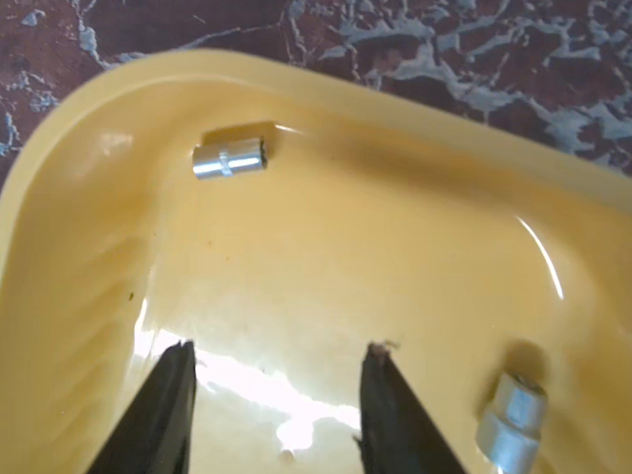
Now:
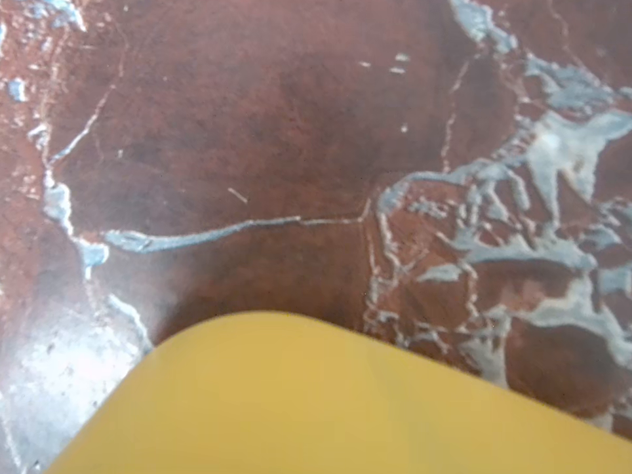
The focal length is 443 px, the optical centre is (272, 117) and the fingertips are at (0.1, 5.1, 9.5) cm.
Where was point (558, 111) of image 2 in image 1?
out of view
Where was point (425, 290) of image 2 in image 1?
[324, 65]
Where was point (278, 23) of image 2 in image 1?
out of view
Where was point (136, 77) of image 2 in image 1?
out of view
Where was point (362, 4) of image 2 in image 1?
out of view
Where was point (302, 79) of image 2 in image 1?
out of view
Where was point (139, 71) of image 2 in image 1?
out of view
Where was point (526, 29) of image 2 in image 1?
out of view
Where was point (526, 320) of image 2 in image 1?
[391, 77]
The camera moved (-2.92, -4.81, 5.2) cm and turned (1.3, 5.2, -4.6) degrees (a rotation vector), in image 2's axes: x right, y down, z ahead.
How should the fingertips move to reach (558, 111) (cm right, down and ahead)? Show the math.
In image 1: out of view, so can't triangulate
Estimated depth ≈ 9.6 cm
Right of the camera = (x - centre x) × depth / focal length = (558 - 272) × 9.6 / 443 = 6.2 cm
Down from the camera = (y - centre y) × depth / focal length = (111 - 117) × 9.6 / 443 = -0.1 cm
Offset = (right, down, depth) - fingertips = (6.2, -0.1, 9.6) - (0.1, 5.1, 9.5) = (6.1, -5.2, 0.1) cm
Between the fingers? no
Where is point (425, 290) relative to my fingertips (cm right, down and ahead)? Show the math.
In image 1: (324, 65)
Lens distortion: small, but non-square pixels can throw off triangulation
Estimated depth ≈ 9.9 cm
Right of the camera ≈ 3.4 cm
Down from the camera ≈ 3.6 cm
Offset = (right, down, depth) - fingertips = (3.4, 3.6, 9.9) - (0.1, 5.1, 9.5) = (3.3, -1.5, 0.4) cm
Between the fingers? maybe
